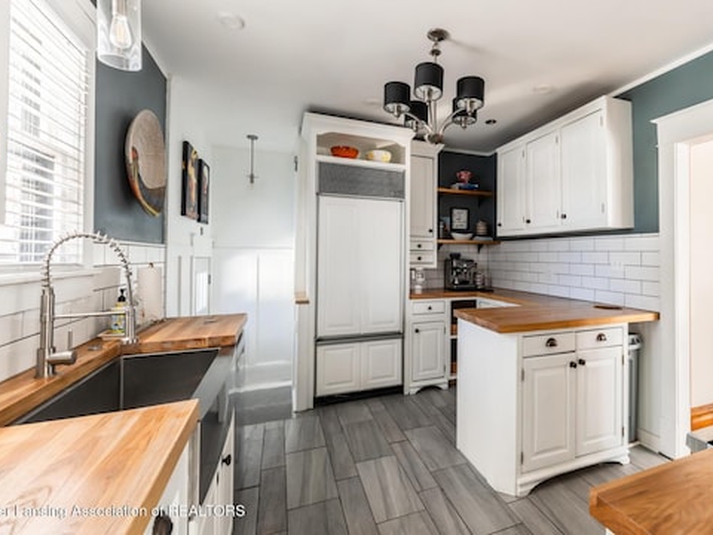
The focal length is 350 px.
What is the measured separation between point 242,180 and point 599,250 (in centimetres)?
356

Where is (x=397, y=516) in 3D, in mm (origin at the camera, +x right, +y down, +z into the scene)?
(212, 1206, 1664)

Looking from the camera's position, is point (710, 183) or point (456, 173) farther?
point (456, 173)

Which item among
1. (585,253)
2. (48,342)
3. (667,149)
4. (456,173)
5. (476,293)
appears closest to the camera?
(48,342)

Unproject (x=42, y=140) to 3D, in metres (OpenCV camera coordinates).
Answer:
(-1.06, -0.44, 1.34)

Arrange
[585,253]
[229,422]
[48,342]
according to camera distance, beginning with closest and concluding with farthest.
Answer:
[48,342]
[229,422]
[585,253]

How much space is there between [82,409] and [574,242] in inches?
127

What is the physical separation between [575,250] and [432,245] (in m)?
1.28

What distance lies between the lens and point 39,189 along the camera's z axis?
1.41 metres

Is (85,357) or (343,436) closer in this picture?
(85,357)

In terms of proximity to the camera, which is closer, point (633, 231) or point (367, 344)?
point (633, 231)

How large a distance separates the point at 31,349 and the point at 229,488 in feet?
2.78

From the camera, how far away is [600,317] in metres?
1.81

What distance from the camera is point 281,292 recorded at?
407 centimetres

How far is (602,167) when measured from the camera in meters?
2.21

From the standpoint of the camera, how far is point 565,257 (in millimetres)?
2867

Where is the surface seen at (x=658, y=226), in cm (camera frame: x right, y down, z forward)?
(197, -26, 202)

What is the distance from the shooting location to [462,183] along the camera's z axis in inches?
145

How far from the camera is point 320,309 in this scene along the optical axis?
2.95 meters

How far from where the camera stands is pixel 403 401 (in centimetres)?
296

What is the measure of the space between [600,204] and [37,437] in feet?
9.38

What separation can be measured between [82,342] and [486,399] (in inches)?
74.9

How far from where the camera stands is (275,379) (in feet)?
12.6
